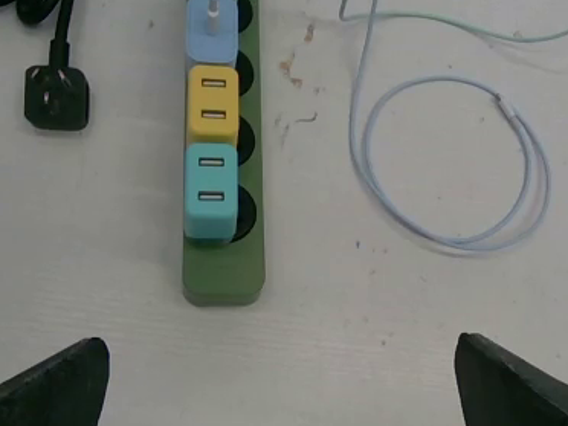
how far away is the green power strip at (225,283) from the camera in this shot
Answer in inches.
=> About 12.8 inches.
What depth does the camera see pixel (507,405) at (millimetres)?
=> About 107 millimetres.
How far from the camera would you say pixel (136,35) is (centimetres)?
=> About 39.4 centimetres.
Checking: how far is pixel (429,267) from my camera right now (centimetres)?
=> About 37.6 centimetres.
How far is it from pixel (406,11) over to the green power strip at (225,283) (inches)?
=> About 9.7 inches.
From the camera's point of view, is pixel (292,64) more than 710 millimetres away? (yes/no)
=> No.
